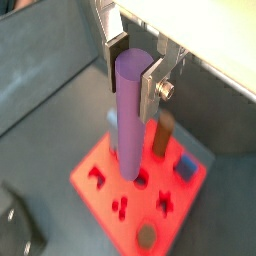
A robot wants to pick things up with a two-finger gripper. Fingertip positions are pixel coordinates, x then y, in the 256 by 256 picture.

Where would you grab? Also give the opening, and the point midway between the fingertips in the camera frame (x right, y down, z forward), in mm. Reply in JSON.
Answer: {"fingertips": [[173, 161], [194, 180]], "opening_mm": 51, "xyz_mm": [130, 71, 345]}

